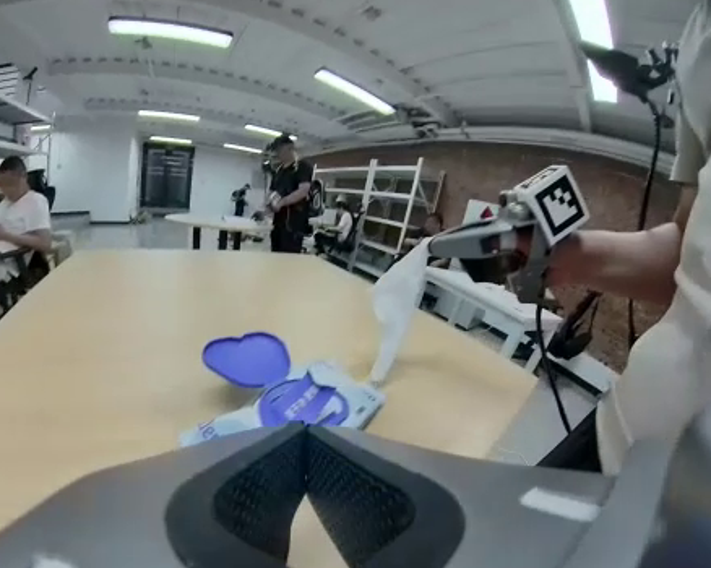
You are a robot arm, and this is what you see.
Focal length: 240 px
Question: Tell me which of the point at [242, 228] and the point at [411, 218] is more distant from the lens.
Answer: the point at [411, 218]

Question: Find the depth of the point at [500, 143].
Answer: 3.21m

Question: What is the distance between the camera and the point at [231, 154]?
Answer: 5.44m

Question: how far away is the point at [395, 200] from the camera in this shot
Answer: 4.37m

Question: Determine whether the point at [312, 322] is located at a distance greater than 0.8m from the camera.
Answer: no

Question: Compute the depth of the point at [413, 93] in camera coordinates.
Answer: 2.88m

